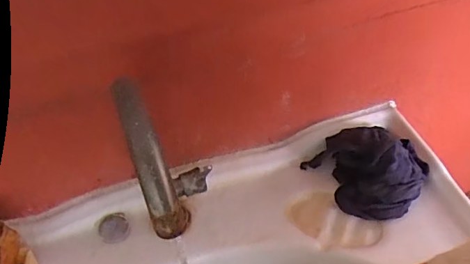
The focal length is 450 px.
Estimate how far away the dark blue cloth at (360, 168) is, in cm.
58.4
